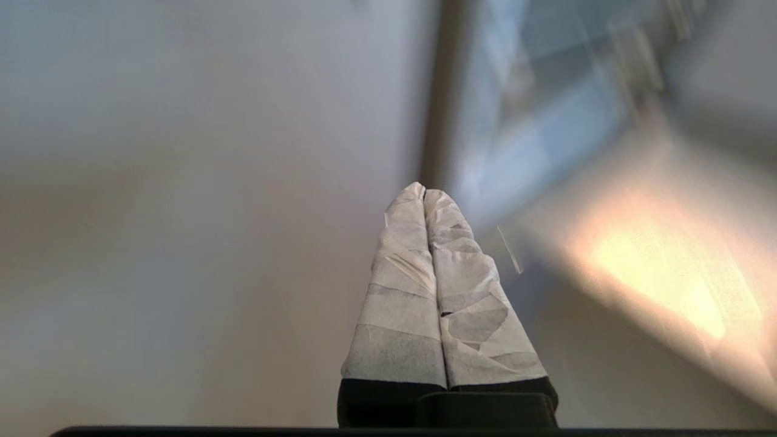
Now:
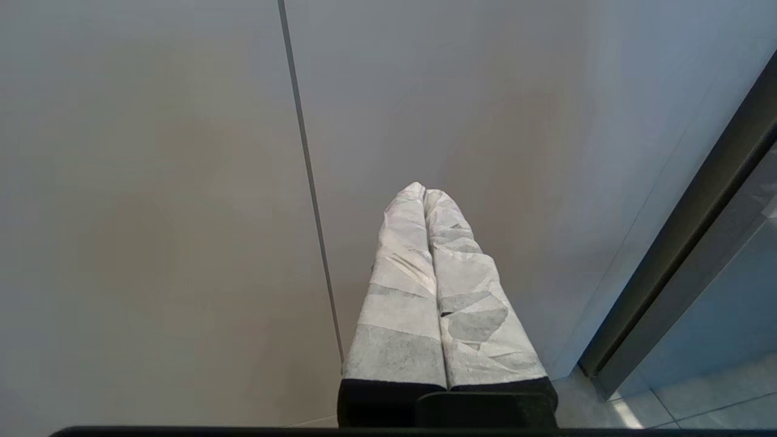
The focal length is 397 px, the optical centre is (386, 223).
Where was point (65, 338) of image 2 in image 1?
out of view
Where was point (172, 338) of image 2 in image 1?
out of view
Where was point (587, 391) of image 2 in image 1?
out of view
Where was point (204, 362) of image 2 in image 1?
out of view
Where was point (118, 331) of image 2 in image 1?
out of view
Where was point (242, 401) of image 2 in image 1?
out of view
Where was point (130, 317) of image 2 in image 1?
out of view
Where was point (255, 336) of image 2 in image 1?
out of view
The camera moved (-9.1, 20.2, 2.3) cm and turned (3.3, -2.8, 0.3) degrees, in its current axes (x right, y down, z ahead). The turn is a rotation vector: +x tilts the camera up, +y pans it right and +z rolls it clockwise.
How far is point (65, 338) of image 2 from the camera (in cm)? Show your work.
Same point in image 1: out of view, so can't triangulate
Estimated depth ≈ 47.1 cm
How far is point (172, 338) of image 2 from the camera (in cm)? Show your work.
Same point in image 1: out of view, so can't triangulate
Estimated depth ≈ 51.9 cm
